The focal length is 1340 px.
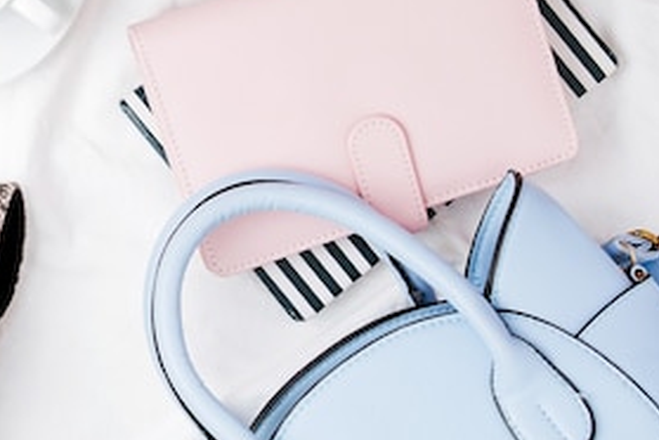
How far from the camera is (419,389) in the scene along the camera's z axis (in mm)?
677

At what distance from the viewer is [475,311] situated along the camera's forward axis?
0.65 metres

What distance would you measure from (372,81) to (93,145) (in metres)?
0.16

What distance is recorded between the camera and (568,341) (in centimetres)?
69

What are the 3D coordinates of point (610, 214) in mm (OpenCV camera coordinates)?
(160, -4, 794)

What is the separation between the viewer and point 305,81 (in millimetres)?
716

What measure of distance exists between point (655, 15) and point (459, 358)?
0.24 meters

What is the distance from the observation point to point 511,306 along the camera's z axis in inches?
27.1

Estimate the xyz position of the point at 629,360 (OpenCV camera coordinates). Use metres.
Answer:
(0.15, 0.07, 0.69)

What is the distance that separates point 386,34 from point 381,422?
0.20 m

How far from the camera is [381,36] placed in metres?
0.72

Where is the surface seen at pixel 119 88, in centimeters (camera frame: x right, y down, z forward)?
(-12, -7, 74)

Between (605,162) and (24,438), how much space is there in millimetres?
368

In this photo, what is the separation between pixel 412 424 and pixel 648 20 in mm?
280

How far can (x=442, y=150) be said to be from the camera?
73 cm

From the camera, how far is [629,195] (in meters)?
0.80

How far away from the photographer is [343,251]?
756 mm

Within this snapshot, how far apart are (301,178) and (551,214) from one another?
0.42ft
